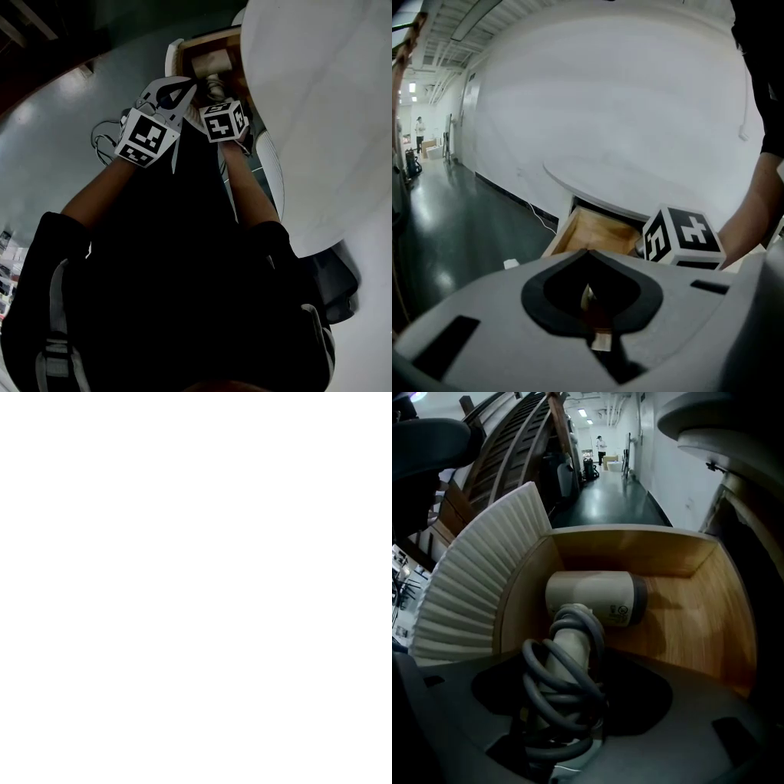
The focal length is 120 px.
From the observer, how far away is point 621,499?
1.655 meters

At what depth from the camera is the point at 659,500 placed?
4.173 feet

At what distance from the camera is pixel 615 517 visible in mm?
1382

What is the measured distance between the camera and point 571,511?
151.4 cm

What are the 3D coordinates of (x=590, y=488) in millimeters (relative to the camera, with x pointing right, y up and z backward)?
(124, 2072, -1982)

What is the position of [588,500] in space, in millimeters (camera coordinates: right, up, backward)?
(48, 1459, -1670)

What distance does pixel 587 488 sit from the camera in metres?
1.988

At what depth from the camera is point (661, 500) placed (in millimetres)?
1230

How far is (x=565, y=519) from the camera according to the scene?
4.652 ft

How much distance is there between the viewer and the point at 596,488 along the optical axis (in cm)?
195.9

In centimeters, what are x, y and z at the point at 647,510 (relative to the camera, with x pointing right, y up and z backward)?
(90.7, 112.3, -143.2)

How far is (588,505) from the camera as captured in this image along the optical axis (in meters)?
1.585
